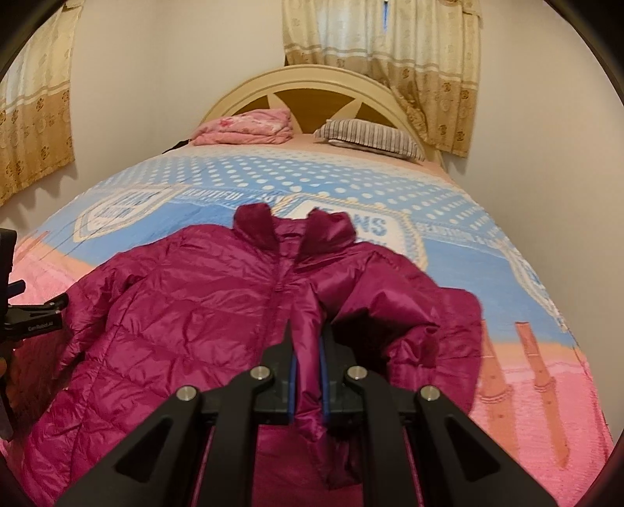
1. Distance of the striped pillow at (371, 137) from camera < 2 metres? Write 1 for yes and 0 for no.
1
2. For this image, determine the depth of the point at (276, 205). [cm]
51.8 centimetres
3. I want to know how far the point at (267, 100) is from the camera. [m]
1.408 metres
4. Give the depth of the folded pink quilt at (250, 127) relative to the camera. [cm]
115.7 centimetres
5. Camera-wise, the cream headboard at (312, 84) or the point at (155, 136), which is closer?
the cream headboard at (312, 84)
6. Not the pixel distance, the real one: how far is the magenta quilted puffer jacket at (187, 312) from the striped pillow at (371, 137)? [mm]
1330 millimetres
